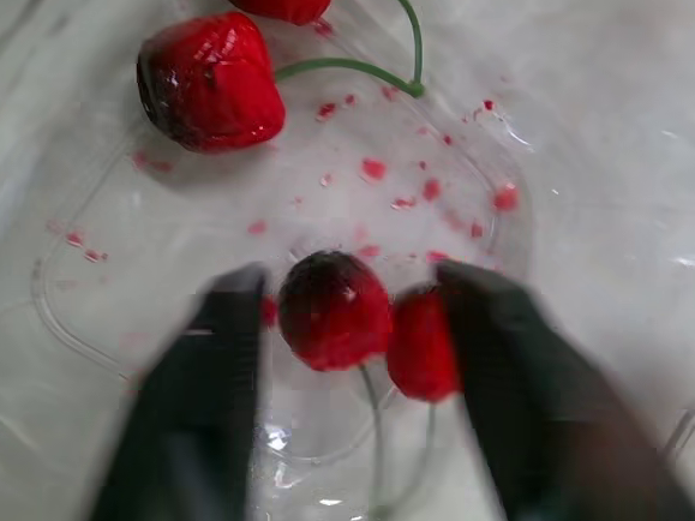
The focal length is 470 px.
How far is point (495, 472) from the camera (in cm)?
7.2
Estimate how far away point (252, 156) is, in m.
0.12
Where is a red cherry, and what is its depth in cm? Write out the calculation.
Position in the image: (333, 299)
Edges: (330, 252), (339, 368)
Span in the image = √((339 − 330)² + (368 − 252)²) = 116 px
Actual span ≈ 2.6 cm
Depth = focal length × actual span ÷ span in the image = 470 × 2.6 ÷ 116 = 10.5 cm
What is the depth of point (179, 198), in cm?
11.7
